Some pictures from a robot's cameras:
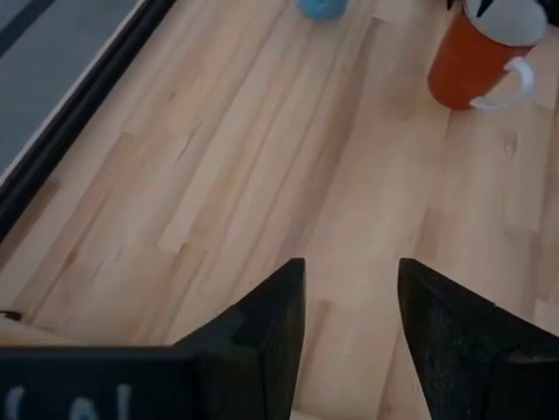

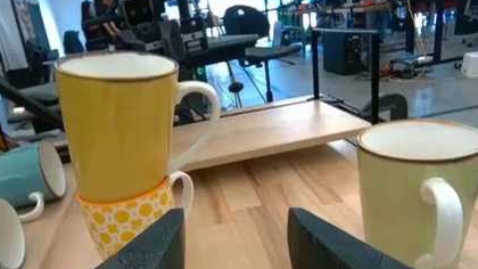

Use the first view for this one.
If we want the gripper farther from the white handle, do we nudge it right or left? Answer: Left
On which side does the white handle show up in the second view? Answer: Right
